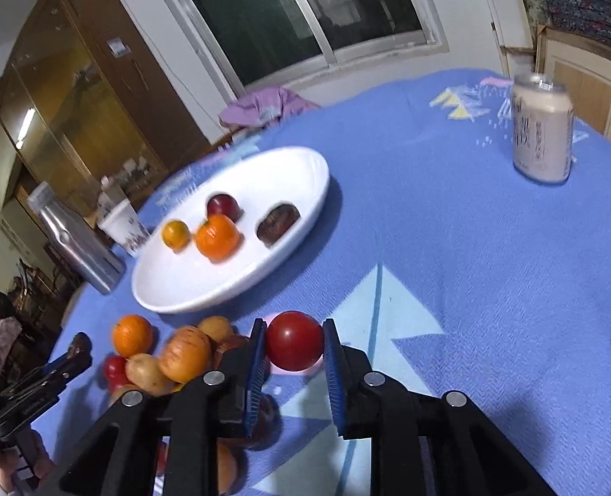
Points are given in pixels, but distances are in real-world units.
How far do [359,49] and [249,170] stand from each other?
1.199 meters

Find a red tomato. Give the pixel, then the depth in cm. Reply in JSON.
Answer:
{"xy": [294, 340], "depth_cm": 10.7}

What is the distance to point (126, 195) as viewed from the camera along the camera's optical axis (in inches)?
48.37

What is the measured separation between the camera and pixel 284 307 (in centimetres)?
20.3

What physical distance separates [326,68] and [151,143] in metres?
0.937

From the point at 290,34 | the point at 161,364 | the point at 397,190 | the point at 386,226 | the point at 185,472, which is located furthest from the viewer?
the point at 290,34

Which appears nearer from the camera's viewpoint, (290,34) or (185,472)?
(185,472)

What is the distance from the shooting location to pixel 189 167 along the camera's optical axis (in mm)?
641

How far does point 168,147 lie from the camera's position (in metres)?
1.149

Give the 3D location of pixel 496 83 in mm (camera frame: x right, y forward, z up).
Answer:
(334, 323, 289)

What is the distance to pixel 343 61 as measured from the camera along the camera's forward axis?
1.149 m

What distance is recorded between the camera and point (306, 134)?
444 mm

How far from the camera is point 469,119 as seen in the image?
287 millimetres

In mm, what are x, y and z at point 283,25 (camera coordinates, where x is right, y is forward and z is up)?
(-98, 1071, 1159)

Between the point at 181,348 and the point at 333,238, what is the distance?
0.151 m

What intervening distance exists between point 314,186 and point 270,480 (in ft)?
0.832

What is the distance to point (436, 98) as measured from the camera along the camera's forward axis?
0.368 meters

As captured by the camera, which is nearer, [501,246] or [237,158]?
[501,246]
